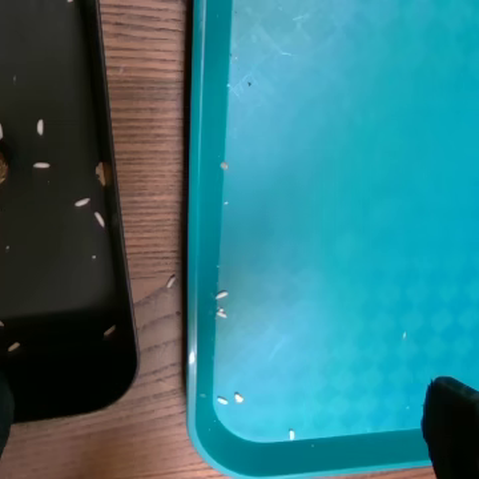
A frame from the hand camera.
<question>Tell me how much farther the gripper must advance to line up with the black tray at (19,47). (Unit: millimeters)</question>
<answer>111 millimeters</answer>
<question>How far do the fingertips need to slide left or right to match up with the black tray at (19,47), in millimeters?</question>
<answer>left 77 millimeters</answer>
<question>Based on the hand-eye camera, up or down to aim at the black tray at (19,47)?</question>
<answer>up</answer>
